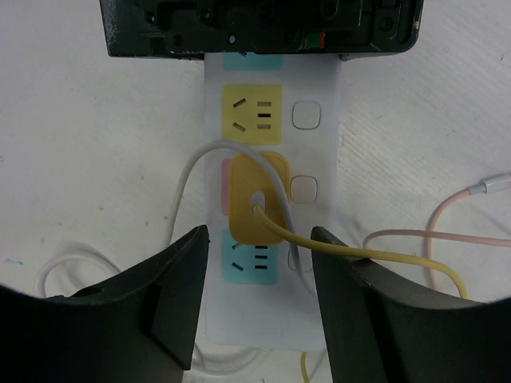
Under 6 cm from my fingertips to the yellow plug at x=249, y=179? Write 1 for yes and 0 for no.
1
